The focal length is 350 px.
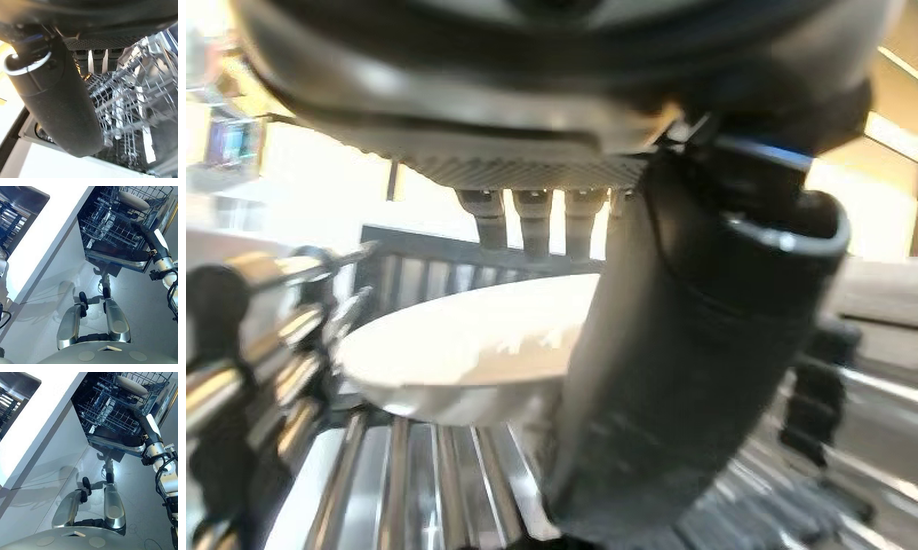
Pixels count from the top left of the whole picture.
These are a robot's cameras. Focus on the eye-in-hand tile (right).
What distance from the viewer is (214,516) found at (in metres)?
0.079

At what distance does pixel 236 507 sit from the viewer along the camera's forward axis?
8.5 cm

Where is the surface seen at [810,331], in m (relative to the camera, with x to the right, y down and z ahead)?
(0.035, 0.006, 0.050)

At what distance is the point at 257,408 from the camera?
0.099 m

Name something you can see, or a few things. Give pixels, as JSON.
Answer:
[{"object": "plate", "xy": [460, 345]}]

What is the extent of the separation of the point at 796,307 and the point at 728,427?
0.025 metres

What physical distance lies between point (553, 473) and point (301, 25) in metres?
0.088

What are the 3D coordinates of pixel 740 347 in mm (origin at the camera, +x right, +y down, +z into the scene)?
(25, 9, 50)

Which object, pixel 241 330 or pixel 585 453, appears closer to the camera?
pixel 585 453

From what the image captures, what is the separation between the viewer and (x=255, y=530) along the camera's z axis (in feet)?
0.292

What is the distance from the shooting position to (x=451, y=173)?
70 millimetres

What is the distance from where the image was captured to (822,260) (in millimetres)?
44

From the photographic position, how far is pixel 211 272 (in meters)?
0.088

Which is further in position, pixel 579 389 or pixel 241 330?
pixel 241 330

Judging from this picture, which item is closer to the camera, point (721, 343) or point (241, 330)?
point (721, 343)

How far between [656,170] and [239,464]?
123 mm

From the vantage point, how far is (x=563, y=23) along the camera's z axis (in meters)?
0.042

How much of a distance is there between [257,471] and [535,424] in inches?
3.10
